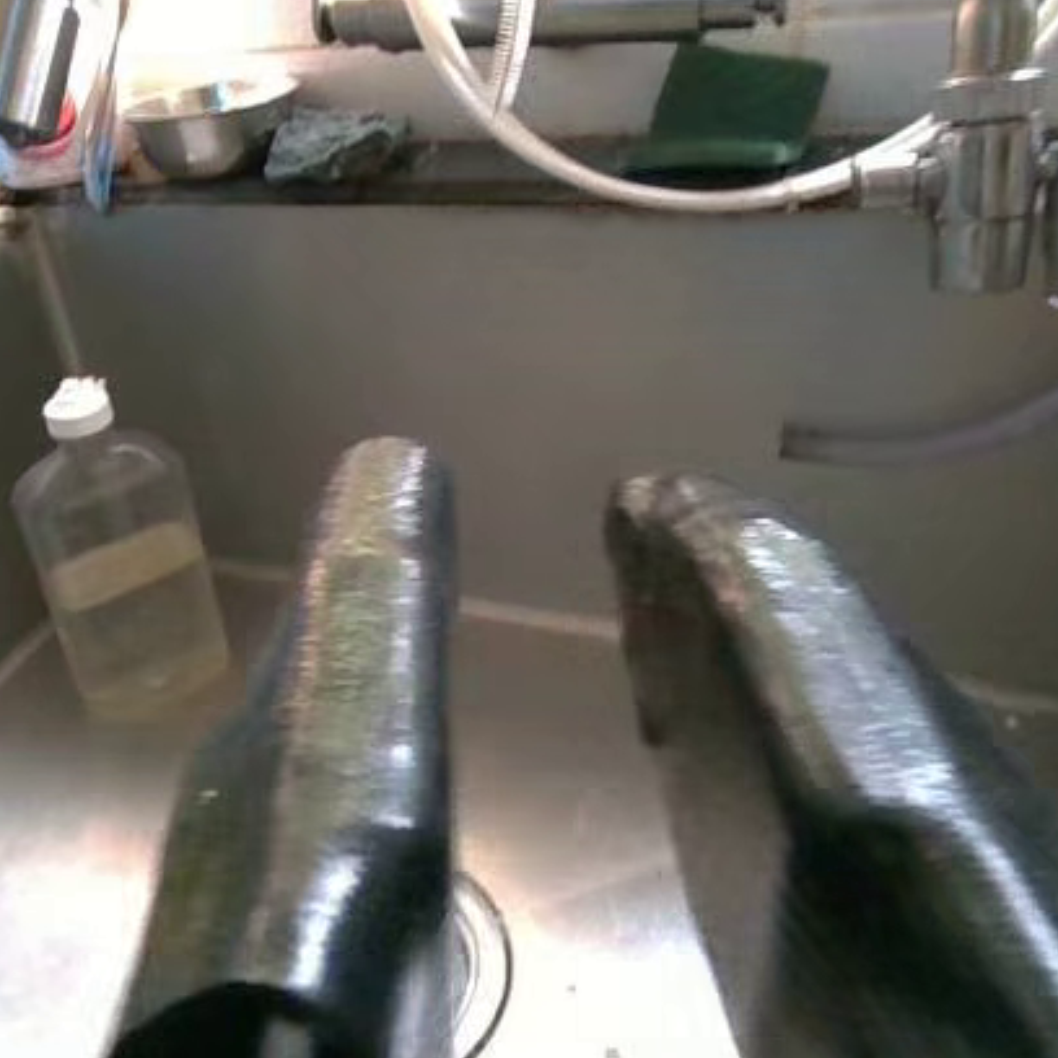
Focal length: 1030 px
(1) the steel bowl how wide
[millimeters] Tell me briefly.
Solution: 69 millimeters
